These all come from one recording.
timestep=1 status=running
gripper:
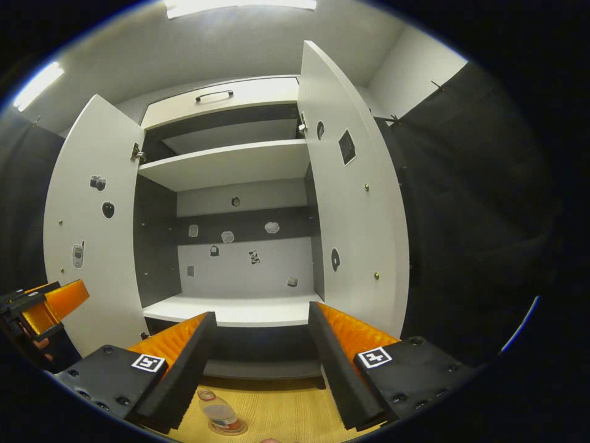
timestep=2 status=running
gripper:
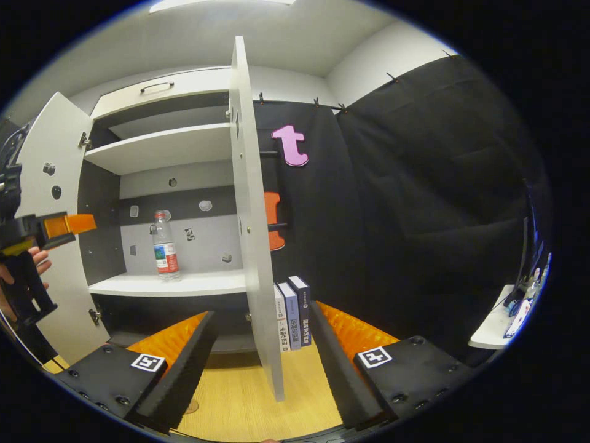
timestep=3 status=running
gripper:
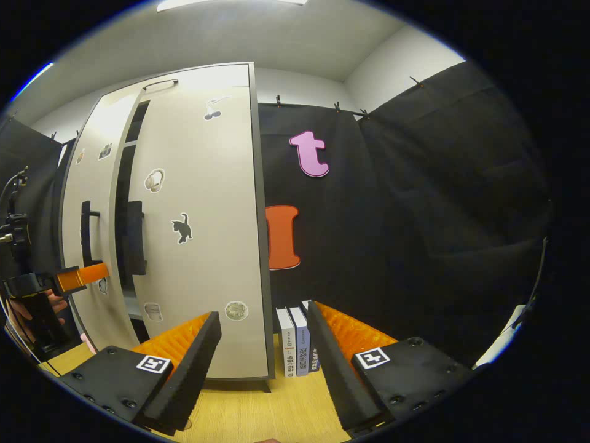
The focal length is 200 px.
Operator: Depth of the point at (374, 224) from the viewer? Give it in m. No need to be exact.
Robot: 0.93
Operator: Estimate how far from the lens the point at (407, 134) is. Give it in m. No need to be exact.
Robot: 0.77
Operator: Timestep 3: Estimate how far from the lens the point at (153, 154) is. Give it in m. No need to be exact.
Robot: 0.30
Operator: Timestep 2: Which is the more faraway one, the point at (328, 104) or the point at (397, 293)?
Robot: point at (328, 104)
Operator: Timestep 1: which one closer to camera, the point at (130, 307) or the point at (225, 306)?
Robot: point at (130, 307)
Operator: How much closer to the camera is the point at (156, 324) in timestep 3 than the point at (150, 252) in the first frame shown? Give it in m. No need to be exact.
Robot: 0.19
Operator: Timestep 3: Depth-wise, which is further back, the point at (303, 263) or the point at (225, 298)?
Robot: point at (303, 263)
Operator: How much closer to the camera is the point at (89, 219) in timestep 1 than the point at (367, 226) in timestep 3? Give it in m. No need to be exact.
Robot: 0.70
